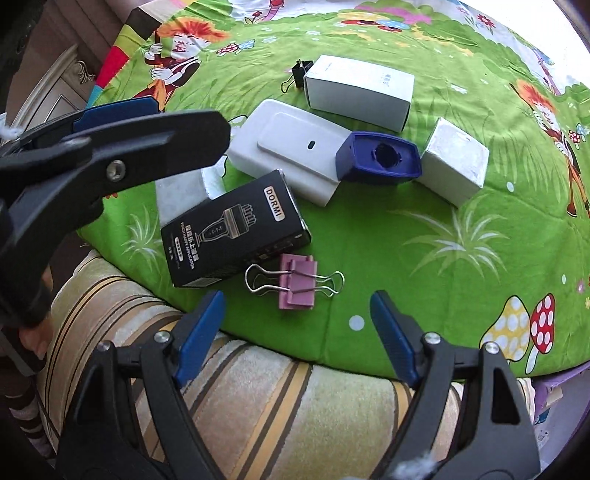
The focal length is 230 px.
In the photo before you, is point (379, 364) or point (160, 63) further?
point (160, 63)

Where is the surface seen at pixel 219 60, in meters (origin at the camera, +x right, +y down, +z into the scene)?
(-0.111, -0.237, 0.239)

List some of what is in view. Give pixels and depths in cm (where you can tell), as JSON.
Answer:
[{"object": "blue sharpener-like block", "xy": [380, 156], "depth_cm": 12.4}, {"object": "white cube box", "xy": [455, 164], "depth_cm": 11.1}, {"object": "purple box", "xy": [554, 395]}, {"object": "pink binder clip", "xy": [298, 283], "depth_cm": 12.3}, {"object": "long white box", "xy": [360, 92], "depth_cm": 14.2}, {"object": "black DORMI box", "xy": [234, 228], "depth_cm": 11.4}]

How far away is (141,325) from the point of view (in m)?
0.113

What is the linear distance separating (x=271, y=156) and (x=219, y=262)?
0.077 metres

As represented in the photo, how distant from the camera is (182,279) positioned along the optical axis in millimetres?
113

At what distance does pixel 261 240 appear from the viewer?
0.112m

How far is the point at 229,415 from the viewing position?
79mm

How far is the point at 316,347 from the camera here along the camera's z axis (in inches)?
5.07

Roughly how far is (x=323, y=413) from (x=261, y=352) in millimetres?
58

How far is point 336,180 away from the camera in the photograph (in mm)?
142

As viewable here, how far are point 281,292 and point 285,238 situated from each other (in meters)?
0.033

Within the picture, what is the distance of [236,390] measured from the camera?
9.3 cm

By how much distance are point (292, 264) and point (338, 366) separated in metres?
0.072

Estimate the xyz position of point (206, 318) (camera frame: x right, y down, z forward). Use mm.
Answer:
(-40, 39, 88)

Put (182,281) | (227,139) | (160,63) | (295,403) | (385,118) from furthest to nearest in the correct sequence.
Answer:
(160,63)
(385,118)
(182,281)
(295,403)
(227,139)

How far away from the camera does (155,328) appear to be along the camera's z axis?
0.377 feet

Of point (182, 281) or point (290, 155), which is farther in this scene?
point (290, 155)
